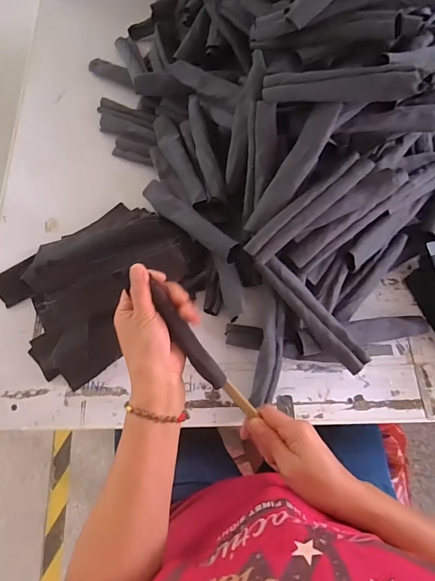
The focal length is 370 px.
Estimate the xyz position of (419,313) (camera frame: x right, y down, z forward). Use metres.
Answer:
(0.296, 0.032, 0.576)

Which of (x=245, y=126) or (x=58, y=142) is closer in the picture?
(x=245, y=126)

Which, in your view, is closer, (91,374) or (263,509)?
(263,509)

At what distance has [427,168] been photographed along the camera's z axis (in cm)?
54.9

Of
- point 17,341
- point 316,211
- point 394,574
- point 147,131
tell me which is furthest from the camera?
point 147,131

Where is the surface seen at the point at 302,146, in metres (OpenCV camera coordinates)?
(0.106, -0.182, 0.469)

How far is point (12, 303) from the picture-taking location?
533mm

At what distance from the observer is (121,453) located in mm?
365

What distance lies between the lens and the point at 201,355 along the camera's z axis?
1.350 ft

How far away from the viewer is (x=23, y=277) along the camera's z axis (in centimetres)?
52.4

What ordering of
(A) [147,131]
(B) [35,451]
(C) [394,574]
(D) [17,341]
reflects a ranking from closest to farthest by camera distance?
(C) [394,574] → (D) [17,341] → (A) [147,131] → (B) [35,451]

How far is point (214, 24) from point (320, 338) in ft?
1.661

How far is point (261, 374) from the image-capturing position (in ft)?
1.645

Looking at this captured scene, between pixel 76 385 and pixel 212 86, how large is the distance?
47.5 cm

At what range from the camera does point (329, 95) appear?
44.3 centimetres

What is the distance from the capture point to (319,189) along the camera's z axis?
471 mm

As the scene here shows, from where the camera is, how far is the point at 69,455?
1.182 metres

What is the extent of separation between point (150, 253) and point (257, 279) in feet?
0.512

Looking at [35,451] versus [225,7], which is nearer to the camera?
[225,7]

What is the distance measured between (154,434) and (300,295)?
0.829 ft

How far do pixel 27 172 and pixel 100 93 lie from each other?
20.3cm

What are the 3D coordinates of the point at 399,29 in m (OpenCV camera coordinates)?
(0.206, -0.297, 0.420)

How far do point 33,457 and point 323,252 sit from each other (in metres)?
1.123
